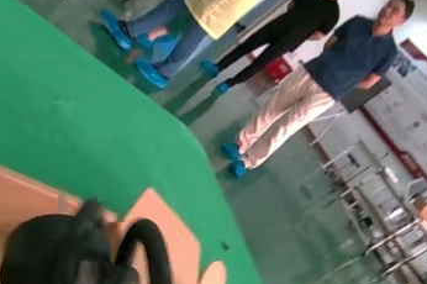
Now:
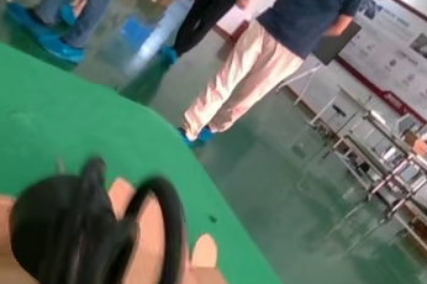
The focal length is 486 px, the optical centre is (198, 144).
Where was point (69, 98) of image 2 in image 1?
[109, 95]
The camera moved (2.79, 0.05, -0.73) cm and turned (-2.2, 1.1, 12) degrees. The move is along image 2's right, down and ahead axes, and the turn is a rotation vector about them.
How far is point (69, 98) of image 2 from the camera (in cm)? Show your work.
Same point in image 1: (109, 95)
Lens distortion: small
Without the rotation = (109, 95) rotated by (2.2, -1.1, -12) degrees = (89, 97)
Parallax in x = 89 − 69 = 20 px
Pixels from centre = 89 − 198 = -109 px
Depth = (focal length × move right − pixels from centre × move ahead) / parallax = (486 × 2.79 − (-109) × (-0.73)) / 20 = (1355.94 − 79.57) / 20 = 1276.37 / 20 = 63.8 cm
